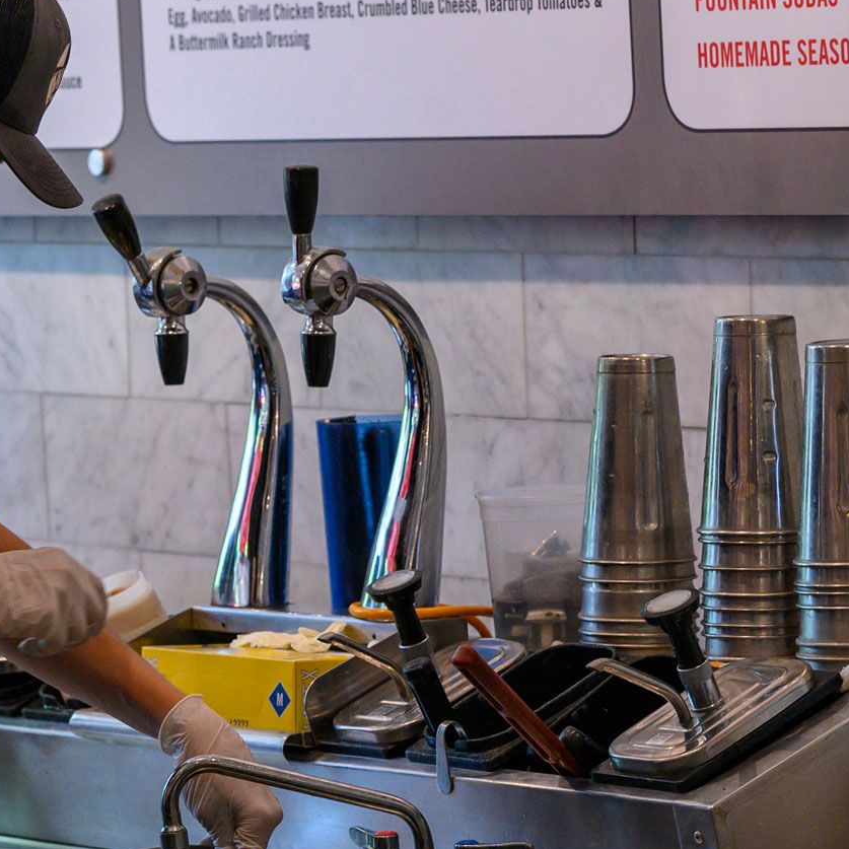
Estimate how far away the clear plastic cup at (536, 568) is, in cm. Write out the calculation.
Opposite edges: (521, 486), (541, 649)
True span ≈ 16.3 cm
Span in pixels = √((541 − 521)² + (649 − 486)²) = 164 px
Focal length ≈ 3900 px
Distance = focal length × true span ÷ span in pixels = 3900 × 16.3 ÷ 164 = 387.6 cm
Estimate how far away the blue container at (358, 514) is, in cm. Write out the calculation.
Opposite edges: (329, 418), (345, 614)
True span ≈ 21.5 cm
Span in pixels = √((345 − 329)² + (614 − 418)²) = 197 px
Distance = focal length × true span ÷ span in pixels = 3900 × 21.5 ÷ 197 = 425.6 cm
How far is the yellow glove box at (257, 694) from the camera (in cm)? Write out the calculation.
Opposite edges: (142, 647), (344, 661)
True span ≈ 19.2 cm
Span in pixels = √((344 − 142)² + (661 − 647)²) = 202 px
Distance = focal length × true span ÷ span in pixels = 3900 × 19.2 ÷ 202 = 370.7 cm
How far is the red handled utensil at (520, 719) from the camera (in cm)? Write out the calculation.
Opposite edges: (458, 649), (581, 779)
True span ≈ 14.8 cm
Span in pixels = √((581 − 458)² + (779 − 649)²) = 179 px
Distance = focal length × true span ÷ span in pixels = 3900 × 14.8 ÷ 179 = 322.5 cm
